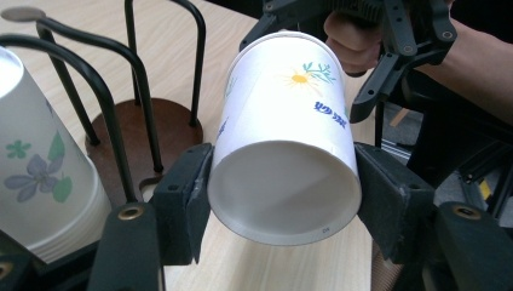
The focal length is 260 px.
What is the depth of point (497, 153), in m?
1.158
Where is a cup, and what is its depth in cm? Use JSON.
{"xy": [286, 190], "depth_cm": 8.2}
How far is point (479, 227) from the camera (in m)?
0.056
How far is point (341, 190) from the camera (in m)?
0.080
